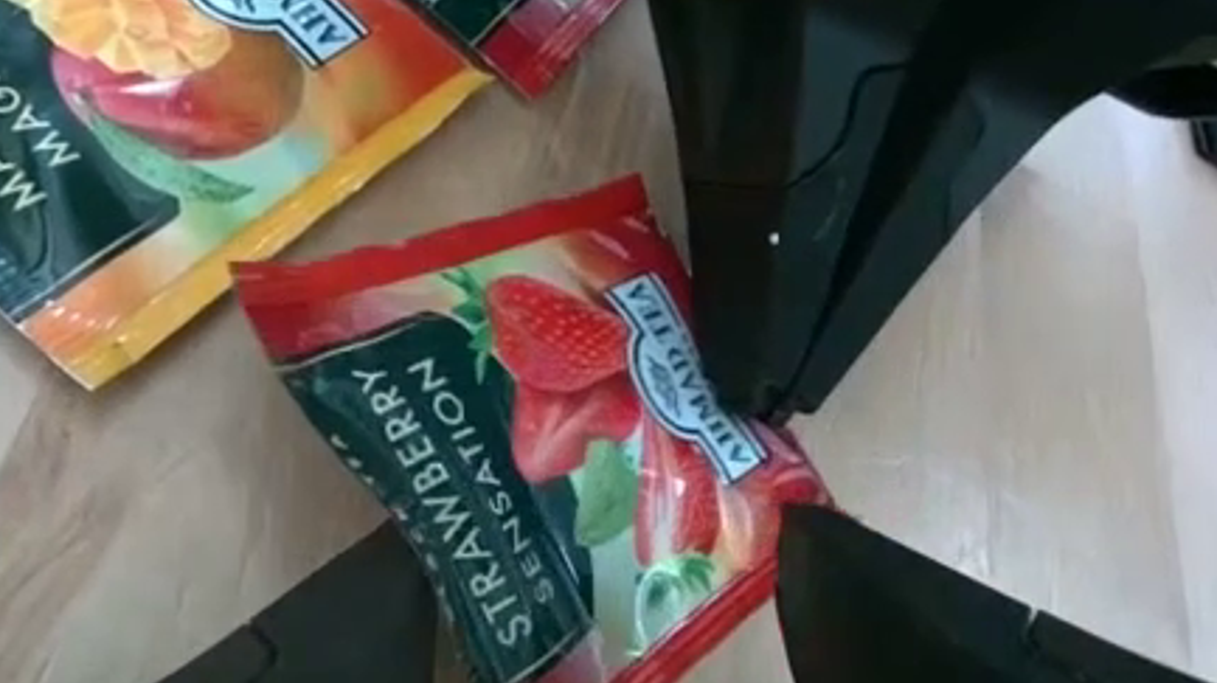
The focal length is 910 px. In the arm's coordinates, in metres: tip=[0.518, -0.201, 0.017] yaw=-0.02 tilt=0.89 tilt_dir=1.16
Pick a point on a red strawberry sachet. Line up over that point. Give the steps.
Red strawberry sachet: at (566, 459)
Where the gripper would land: (600, 531)
Error right in the image ≈ -0.005 m
Error up in the image ≈ 0.008 m
Image right, in the arm's axes = (cos(yaw), sin(yaw)) = (cos(-0.02), sin(-0.02)) = (1.000, -0.020)
Image up, in the arm's axes = (-sin(yaw), cos(yaw)) = (0.020, 1.000)
Move = error right × image right + error up × image up = -0.005 × (1.000, -0.020) + 0.008 × (0.020, 1.000) = (-0.005, 0.008) m
Goal = tip + move = (0.518, -0.201) + (-0.005, 0.008) = (0.513, -0.193) m
Distance to move = √((-0.005)² + 0.008²) = 0.009 m
Lined up to begin with (within 0.02 m)? 0.009 < 0.02, so yes
